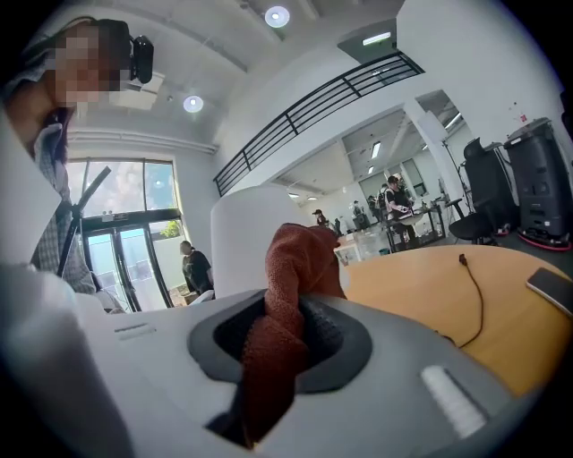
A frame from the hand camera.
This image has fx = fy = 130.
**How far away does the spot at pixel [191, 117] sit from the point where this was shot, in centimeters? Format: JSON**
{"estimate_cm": 336.0}

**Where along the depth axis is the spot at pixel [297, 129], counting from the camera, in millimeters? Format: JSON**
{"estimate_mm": 2582}

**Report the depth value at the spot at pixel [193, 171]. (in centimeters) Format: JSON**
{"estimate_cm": 371.9}

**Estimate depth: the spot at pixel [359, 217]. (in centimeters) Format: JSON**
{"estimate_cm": 633.7}

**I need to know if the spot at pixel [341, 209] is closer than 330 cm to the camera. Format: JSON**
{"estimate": false}

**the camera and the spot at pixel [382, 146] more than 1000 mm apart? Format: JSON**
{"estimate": true}

